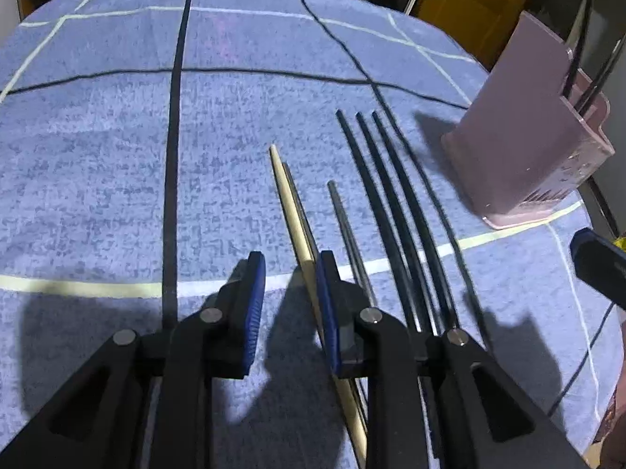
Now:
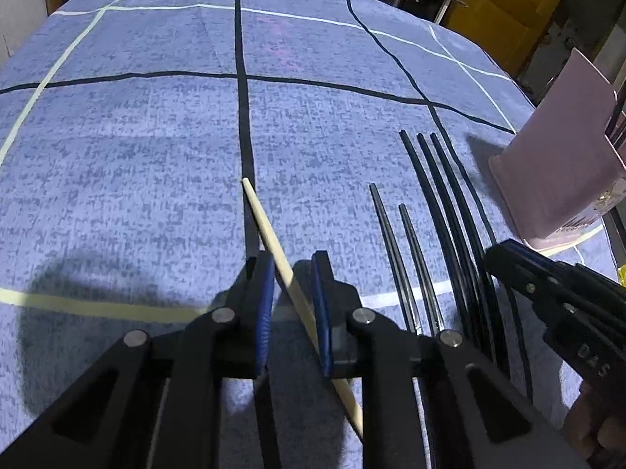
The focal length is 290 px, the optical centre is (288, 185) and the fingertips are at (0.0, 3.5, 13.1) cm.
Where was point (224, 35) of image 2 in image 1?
[169, 34]
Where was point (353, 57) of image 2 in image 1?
[295, 45]
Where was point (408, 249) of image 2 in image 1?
[337, 226]
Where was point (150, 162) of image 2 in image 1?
[86, 154]
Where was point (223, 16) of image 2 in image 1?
[171, 16]
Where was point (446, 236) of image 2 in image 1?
[383, 213]
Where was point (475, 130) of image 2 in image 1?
[426, 108]
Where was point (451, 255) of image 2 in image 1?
[388, 233]
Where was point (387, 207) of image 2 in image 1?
[313, 184]
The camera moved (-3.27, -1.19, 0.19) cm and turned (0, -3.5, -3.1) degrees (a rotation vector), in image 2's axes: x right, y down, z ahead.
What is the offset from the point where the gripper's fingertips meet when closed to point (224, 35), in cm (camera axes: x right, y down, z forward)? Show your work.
Match in image 1: (169, 34)
Lens distortion: too large to triangulate
Estimated depth: about 23.3 cm
Right of the camera: about -5.8 cm
Down from the camera: about -13.7 cm
Offset = (right, down, depth) - fingertips = (-5.8, -13.7, 23.3) - (0.0, 3.5, 13.1) = (-5.8, -17.2, 10.2) cm
Would the fingertips close on that exact spot? no
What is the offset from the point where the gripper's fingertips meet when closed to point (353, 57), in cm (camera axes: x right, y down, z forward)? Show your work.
Match in image 1: (295, 45)
Lens distortion: too large to triangulate
Estimated depth: about 25.5 cm
Right of the camera: about 6.3 cm
Down from the camera: about -12.3 cm
Offset = (right, down, depth) - fingertips = (6.3, -12.3, 25.5) - (0.0, 3.5, 13.1) = (6.3, -15.8, 12.4) cm
Would the fingertips close on that exact spot? no
